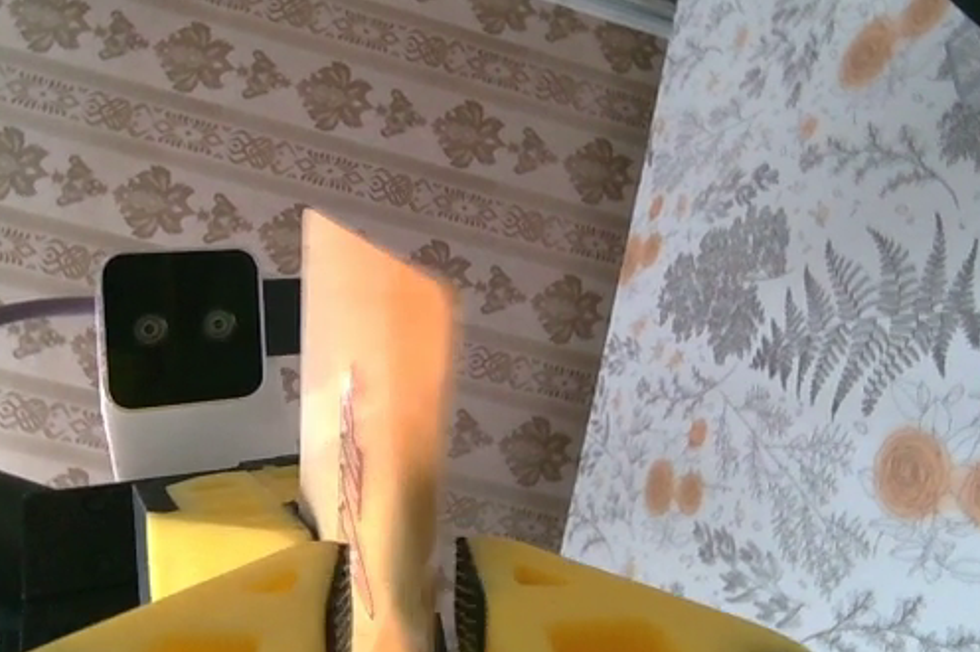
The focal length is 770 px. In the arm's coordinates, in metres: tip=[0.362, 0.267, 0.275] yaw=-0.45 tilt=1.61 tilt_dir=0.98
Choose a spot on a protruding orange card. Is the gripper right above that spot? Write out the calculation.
Protruding orange card: pixel (404, 350)
Spot straight below the gripper: (404, 573)
Error right in the image ≈ 0.028 m
Error up in the image ≈ -0.001 m
Image right, in the arm's axes = (cos(yaw), sin(yaw)) = (cos(-0.45), sin(-0.45)) = (0.900, -0.435)
Image up, in the arm's axes = (-sin(yaw), cos(yaw)) = (0.435, 0.900)
Move = error right × image right + error up × image up = 0.028 × (0.900, -0.435) + (-0.001) × (0.435, 0.900) = (0.025, -0.013) m
Target = tip + move = (0.362, 0.267) + (0.025, -0.013) = (0.387, 0.254) m
Length of the move = √(0.025² + (-0.013)²) = 0.028 m
Lined up (within 0.02 m)? 0.028 ≥ 0.02, so no
